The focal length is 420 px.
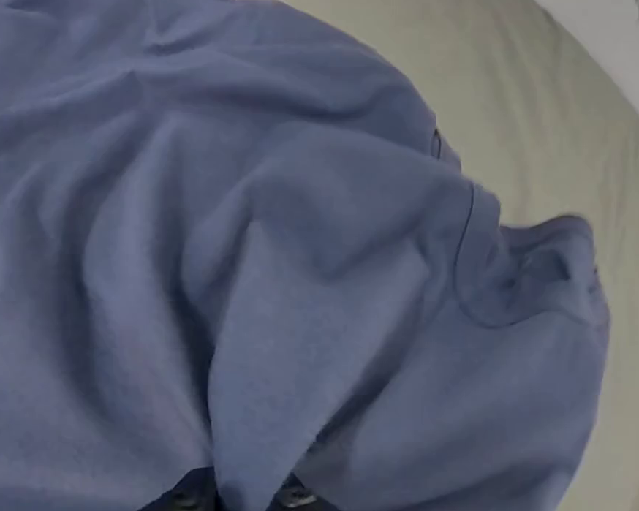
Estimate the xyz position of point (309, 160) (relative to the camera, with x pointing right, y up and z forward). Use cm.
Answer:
(-0.3, 3.8, 16.5)

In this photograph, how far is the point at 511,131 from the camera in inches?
11.81

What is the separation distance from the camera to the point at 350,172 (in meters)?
0.171

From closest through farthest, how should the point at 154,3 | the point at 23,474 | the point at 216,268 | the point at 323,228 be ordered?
1. the point at 23,474
2. the point at 216,268
3. the point at 323,228
4. the point at 154,3

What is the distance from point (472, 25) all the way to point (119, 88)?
0.391 meters

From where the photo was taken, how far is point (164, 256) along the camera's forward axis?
13.1 centimetres

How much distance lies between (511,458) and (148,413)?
0.465 ft

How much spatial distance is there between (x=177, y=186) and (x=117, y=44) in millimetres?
90

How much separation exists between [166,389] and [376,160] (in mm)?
126

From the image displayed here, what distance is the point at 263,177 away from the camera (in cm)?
15.5

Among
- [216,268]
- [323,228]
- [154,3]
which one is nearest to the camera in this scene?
[216,268]

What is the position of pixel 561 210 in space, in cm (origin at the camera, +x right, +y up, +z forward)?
(18.2, 3.7, 28.3)

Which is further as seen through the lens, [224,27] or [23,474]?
[224,27]

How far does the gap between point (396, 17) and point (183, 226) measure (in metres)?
0.279

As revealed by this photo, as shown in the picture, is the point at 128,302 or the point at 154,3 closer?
the point at 128,302

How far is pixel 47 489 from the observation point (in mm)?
87

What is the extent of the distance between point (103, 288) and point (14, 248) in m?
0.033

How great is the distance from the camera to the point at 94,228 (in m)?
0.129

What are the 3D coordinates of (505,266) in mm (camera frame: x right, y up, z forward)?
(97, -4, 206)

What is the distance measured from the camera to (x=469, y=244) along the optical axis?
195 millimetres

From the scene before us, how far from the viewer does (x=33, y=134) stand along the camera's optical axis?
130 millimetres

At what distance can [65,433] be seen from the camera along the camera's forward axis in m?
0.096

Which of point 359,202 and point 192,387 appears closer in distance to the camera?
point 192,387
